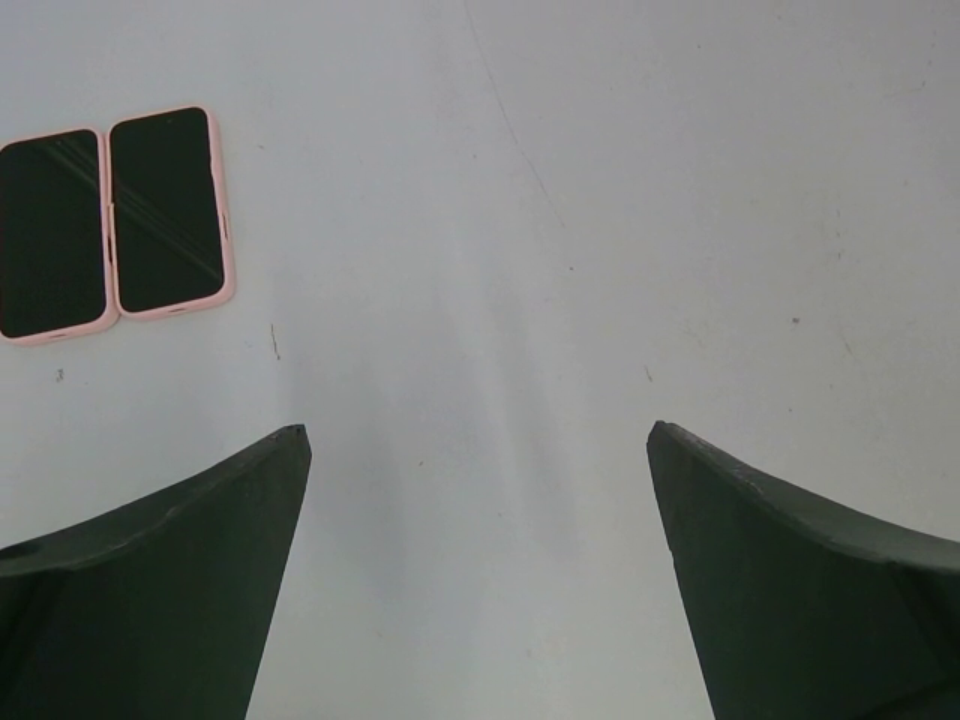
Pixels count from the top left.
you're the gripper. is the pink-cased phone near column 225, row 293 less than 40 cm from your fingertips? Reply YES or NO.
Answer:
YES
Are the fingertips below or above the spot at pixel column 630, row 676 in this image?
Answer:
above
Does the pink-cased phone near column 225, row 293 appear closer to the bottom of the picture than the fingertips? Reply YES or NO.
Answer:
NO
